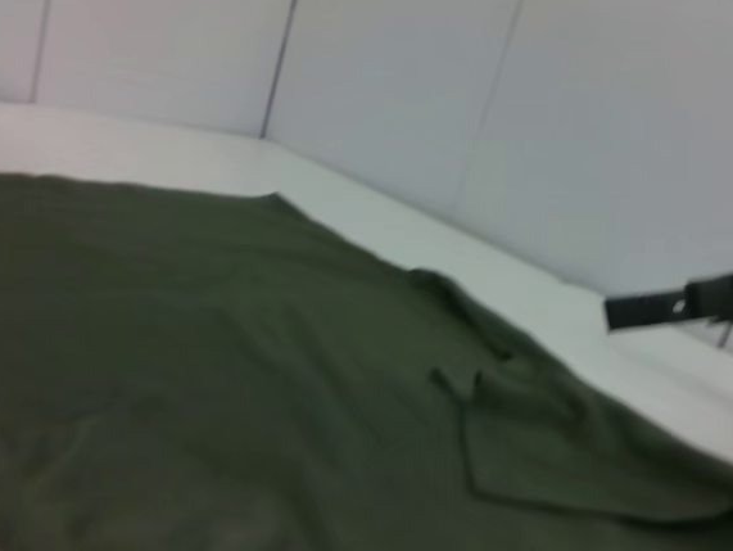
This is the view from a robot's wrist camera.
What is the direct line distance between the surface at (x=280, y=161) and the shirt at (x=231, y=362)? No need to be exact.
approximately 72 cm
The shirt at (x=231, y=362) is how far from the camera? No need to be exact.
approximately 45 cm
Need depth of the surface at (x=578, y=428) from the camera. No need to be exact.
approximately 49 cm
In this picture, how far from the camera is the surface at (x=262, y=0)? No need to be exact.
approximately 119 cm
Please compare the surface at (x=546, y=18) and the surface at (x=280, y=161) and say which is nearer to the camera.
the surface at (x=546, y=18)
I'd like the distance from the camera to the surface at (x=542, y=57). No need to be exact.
approximately 98 cm
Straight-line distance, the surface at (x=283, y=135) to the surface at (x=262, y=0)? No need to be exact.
approximately 20 cm
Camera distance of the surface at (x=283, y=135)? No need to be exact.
approximately 127 cm
